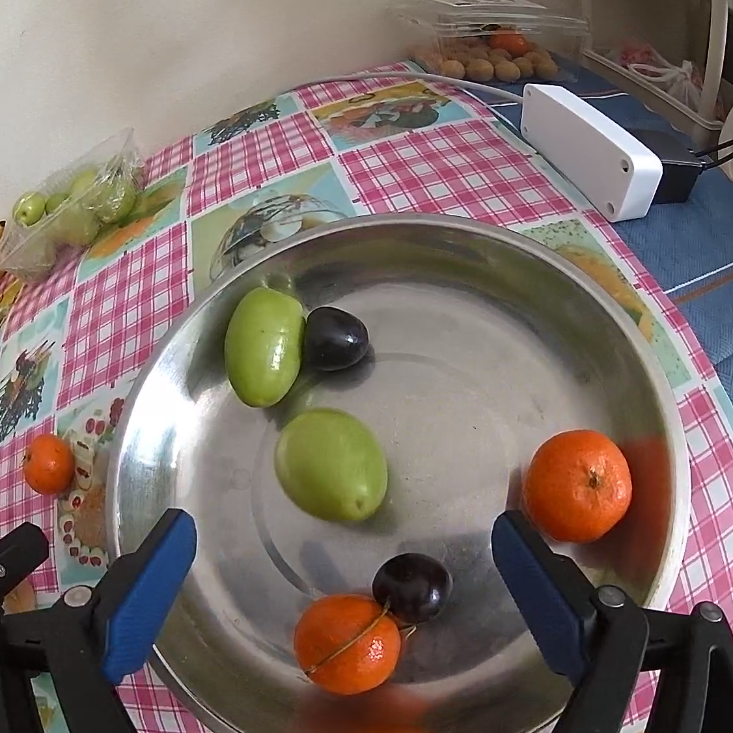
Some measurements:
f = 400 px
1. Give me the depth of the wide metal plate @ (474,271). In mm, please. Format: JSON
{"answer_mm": 167}
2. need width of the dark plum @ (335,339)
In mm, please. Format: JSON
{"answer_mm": 29}
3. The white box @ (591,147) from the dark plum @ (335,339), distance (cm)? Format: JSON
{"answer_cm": 19.3}
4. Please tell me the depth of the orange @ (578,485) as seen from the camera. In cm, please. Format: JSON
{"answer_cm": 10.7}
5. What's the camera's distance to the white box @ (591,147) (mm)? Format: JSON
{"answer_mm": 163}
